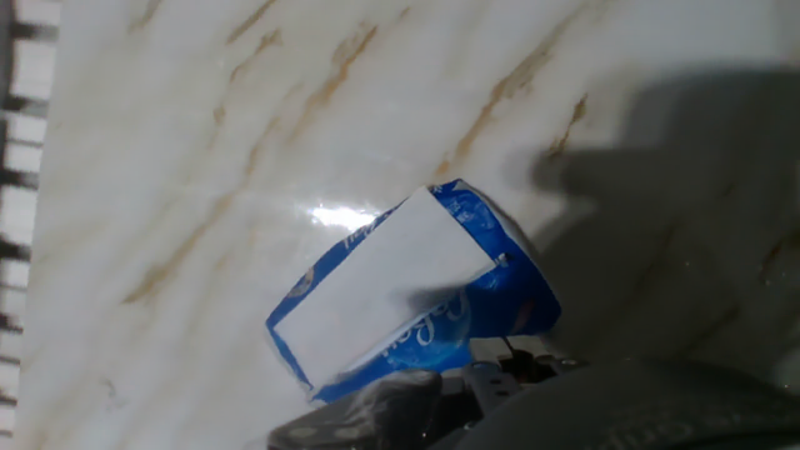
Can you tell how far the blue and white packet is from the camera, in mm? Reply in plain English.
Maybe 306 millimetres.
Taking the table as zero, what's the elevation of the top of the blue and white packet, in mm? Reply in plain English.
Its top is 44 millimetres up.
